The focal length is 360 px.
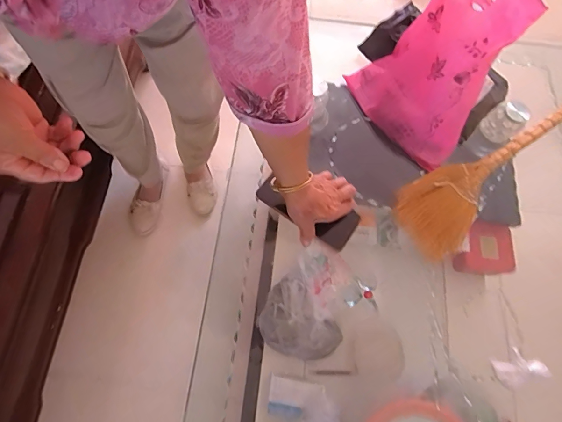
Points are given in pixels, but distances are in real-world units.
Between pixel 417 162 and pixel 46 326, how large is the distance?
31.38 inches

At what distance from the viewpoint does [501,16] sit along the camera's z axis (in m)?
0.535

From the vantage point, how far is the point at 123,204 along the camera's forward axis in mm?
1039

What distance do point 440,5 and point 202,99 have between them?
0.436m

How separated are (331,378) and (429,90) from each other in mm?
539

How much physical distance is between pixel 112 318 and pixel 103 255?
0.576 ft

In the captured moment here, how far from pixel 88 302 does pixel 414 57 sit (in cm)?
99.2

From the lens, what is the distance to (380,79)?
65.6cm

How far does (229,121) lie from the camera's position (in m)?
1.015

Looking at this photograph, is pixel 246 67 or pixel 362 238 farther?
pixel 362 238

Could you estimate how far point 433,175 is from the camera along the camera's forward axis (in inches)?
24.47

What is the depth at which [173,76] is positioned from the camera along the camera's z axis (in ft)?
2.027

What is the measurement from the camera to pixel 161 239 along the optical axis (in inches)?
41.31

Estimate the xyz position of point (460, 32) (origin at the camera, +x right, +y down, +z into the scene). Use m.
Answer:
(0.269, -0.270, 0.548)

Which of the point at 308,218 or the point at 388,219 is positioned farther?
the point at 388,219

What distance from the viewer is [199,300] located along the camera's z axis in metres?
1.034

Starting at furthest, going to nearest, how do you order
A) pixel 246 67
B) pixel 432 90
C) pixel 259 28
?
pixel 432 90
pixel 246 67
pixel 259 28

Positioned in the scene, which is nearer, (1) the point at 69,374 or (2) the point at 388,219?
(2) the point at 388,219

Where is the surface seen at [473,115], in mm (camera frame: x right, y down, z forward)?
(334, -168, 649)

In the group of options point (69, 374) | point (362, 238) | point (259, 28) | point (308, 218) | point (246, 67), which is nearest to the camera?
point (259, 28)

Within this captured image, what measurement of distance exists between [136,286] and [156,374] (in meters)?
0.235

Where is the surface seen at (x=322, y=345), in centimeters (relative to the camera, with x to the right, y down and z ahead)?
(7.4, 24.7, 71.0)

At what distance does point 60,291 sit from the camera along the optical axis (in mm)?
773
